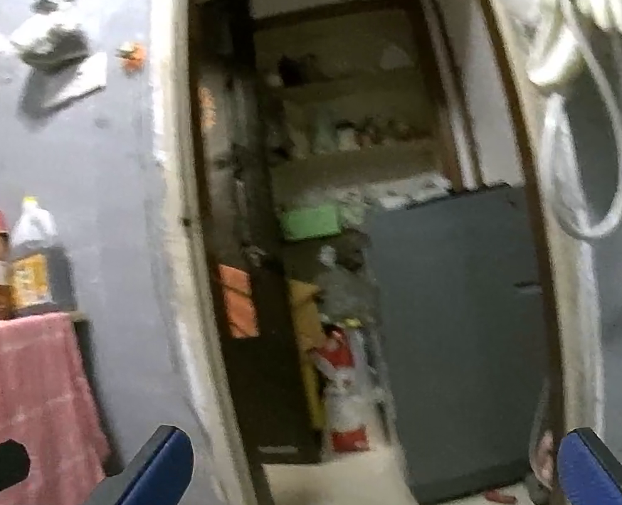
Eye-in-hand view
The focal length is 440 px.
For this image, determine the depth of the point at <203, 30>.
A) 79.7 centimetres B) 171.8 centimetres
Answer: B) 171.8 centimetres
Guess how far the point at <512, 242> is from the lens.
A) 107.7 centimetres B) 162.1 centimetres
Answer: A) 107.7 centimetres
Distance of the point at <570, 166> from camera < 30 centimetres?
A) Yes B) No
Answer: B) No
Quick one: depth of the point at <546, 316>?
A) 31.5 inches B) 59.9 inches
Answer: A) 31.5 inches
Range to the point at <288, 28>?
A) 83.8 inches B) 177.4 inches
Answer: A) 83.8 inches
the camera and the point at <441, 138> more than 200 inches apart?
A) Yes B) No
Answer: B) No
